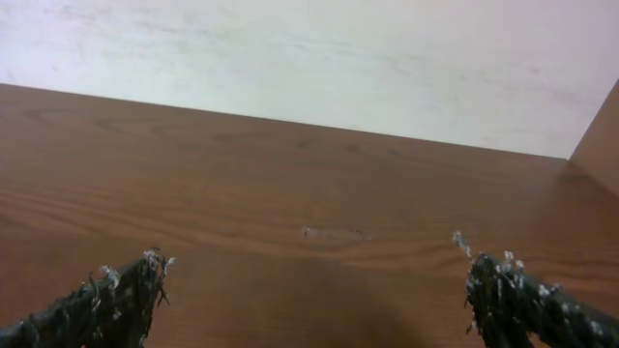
Pick the farther one: the spot at pixel (106,149) or the spot at pixel (574,265).
The spot at pixel (106,149) is further.
Pick the farther one: the spot at pixel (520,46) or the spot at pixel (503,240).
The spot at pixel (520,46) is further.
Pick the farther one: the spot at pixel (540,146) or the spot at pixel (487,225).
The spot at pixel (540,146) is further.
